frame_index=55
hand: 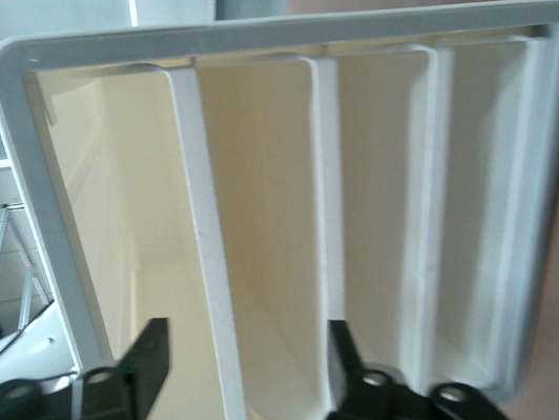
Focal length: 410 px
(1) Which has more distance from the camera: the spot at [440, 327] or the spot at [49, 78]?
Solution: The spot at [440, 327] is deeper.
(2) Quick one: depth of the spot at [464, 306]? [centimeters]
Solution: About 31.9 centimetres.
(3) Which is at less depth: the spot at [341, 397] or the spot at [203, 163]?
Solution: That would be the spot at [341, 397].
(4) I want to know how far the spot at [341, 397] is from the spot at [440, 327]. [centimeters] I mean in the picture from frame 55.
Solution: Close to 23.6 centimetres.
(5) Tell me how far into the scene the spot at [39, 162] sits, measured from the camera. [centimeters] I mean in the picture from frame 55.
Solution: Around 15.5 centimetres.
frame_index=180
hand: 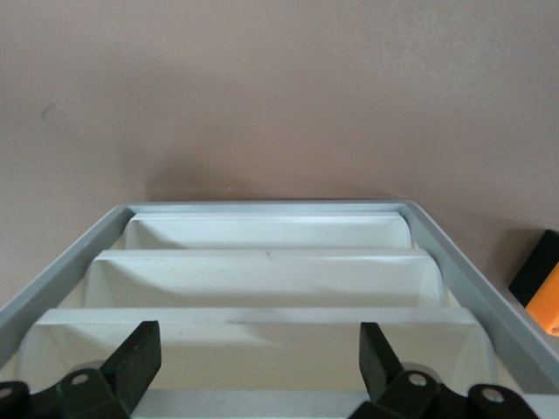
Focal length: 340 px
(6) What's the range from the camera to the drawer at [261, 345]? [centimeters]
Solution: Maybe 19.2 centimetres.
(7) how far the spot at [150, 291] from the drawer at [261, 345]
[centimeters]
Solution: 11.3 centimetres
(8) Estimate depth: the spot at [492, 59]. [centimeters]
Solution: Looks like 26.8 centimetres.
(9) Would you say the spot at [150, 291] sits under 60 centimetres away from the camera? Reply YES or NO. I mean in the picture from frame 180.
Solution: YES
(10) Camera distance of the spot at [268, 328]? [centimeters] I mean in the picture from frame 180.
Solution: The depth is 18.9 centimetres.
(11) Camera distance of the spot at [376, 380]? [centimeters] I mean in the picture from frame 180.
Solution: The spot at [376, 380] sits about 12.5 centimetres away.
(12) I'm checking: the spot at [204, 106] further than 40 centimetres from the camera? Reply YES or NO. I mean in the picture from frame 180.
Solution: NO
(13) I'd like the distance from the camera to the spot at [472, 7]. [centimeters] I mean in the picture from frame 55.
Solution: Looks like 19.5 centimetres.
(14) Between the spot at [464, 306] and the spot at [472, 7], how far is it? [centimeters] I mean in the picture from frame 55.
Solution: 21.8 centimetres or so.
